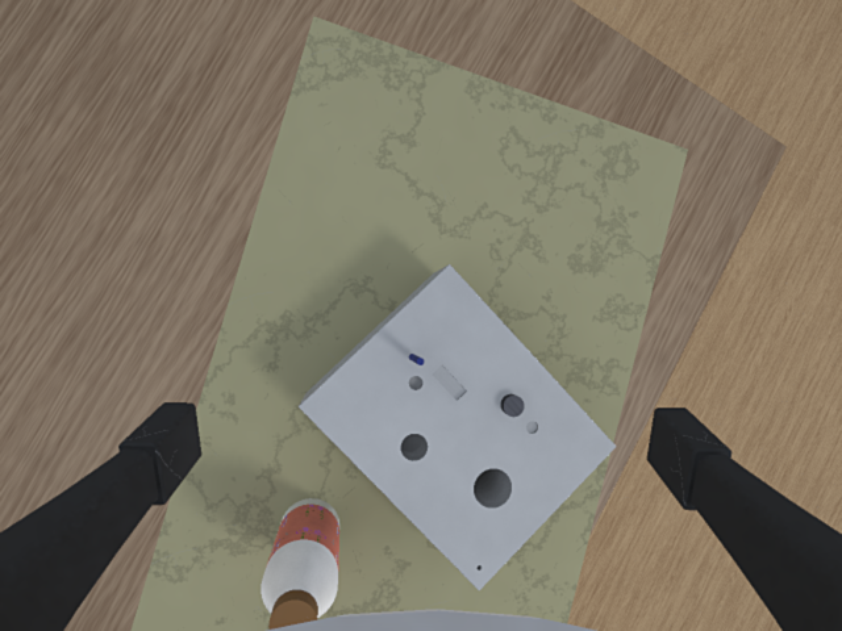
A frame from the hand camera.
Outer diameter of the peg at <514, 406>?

0.7 inches.

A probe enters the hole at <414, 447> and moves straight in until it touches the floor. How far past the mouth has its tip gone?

1.2 inches.

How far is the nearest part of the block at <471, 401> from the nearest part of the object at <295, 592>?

2.2 inches.

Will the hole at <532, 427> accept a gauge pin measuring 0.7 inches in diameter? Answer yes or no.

No.

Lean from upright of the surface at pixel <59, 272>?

90°.

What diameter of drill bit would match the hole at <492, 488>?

1.3 inches.

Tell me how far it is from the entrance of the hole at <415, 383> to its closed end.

0.3 inches.

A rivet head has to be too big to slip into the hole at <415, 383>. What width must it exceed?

0.5 inches.

